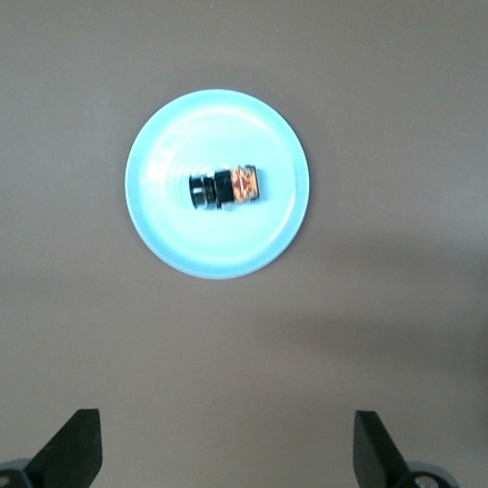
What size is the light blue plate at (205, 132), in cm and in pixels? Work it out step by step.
True size ≈ 18.7 cm
Edges: (217, 90), (217, 278)
Size in pixels = 278 − 90 = 188 px
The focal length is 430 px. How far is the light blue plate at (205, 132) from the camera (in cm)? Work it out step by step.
Depth = focal length × true size / size in pixels = 430 × 18.7 / 188 = 42.8 cm
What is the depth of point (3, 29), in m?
0.43
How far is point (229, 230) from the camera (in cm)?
44.8
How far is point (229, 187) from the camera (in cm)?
42.0
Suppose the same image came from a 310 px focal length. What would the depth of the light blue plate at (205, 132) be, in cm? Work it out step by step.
Depth = focal length × true size / size in pixels = 310 × 18.7 / 188 = 30.8 cm
